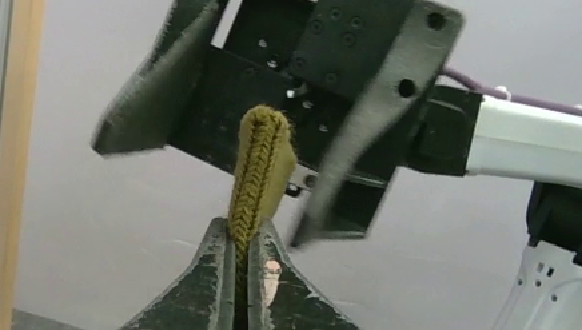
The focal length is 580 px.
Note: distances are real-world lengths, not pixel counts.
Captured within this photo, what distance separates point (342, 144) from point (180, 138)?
0.09m

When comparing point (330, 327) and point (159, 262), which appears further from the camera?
point (159, 262)

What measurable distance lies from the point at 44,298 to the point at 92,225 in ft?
0.53

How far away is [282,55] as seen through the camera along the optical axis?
0.27 meters

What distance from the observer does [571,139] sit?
0.45 meters

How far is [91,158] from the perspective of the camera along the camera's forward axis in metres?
0.90

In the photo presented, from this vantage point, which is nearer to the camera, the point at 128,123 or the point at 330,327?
the point at 330,327

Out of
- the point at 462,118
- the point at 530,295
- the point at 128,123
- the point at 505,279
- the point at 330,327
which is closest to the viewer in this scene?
the point at 330,327

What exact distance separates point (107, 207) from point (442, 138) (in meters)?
0.68

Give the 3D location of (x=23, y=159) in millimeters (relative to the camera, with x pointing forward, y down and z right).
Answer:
(482, -5, -232)

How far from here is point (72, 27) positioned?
883mm

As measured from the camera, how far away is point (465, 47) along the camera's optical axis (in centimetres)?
76.5

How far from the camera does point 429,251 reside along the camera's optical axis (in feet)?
2.65

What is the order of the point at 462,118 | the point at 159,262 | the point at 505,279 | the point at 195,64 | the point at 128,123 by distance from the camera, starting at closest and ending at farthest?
the point at 128,123 < the point at 195,64 < the point at 462,118 < the point at 505,279 < the point at 159,262

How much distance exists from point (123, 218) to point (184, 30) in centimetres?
73.1

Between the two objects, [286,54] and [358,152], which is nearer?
[358,152]

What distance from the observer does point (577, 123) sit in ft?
1.47

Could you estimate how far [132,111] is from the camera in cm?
19.3

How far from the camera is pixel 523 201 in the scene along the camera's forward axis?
2.545 ft

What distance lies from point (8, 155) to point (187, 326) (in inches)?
18.05

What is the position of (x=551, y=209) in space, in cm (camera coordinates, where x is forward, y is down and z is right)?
(51.6, 3.8, 22.6)

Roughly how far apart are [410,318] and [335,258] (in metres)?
0.13

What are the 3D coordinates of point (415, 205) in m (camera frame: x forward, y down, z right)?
(0.805, 0.055, 0.169)
